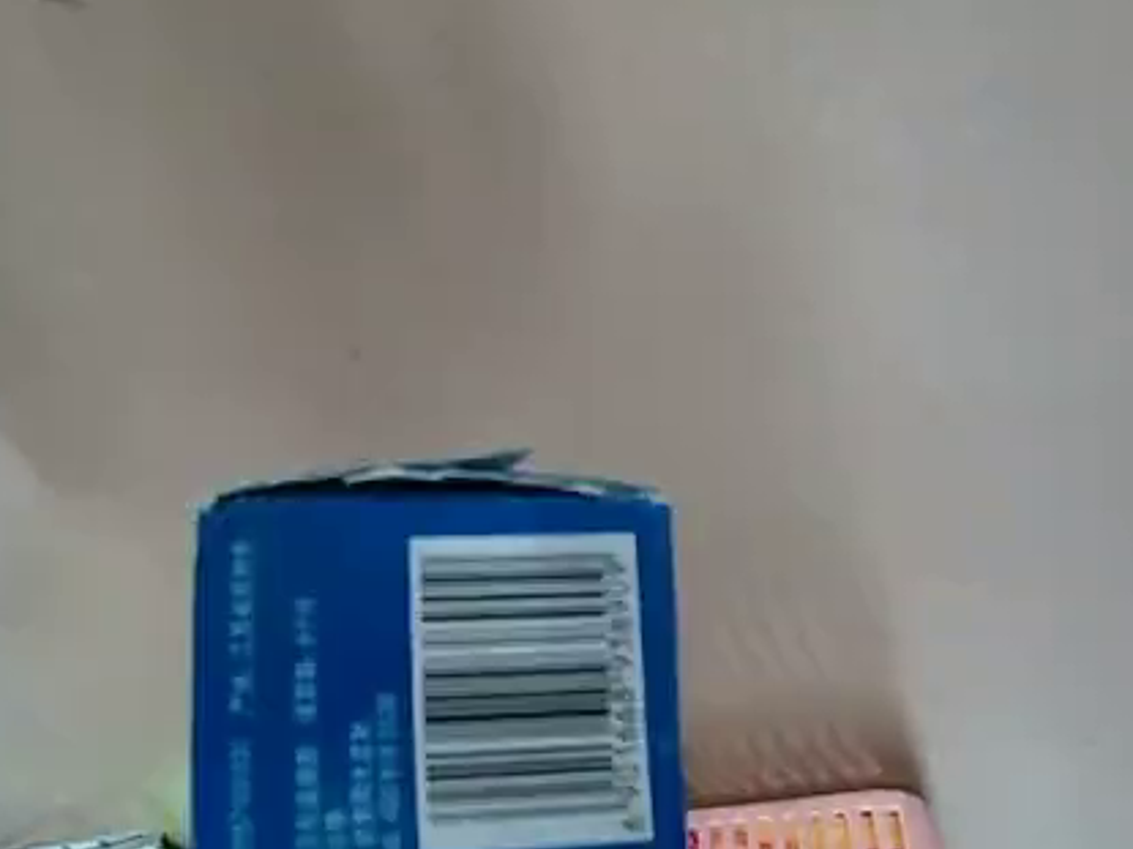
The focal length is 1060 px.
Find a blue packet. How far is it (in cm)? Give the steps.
Pixel: (440, 793)
Opposite edges: (195, 783), (681, 783)
Size in the image = 681 - 195 = 486 px
Physical size ~ 4.7 cm
Distance = focal length * physical size / size in the image = 1060 * 4.7 / 486 = 10.3 cm
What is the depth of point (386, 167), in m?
0.482
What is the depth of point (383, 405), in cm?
56.8
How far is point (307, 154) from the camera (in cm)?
48.2
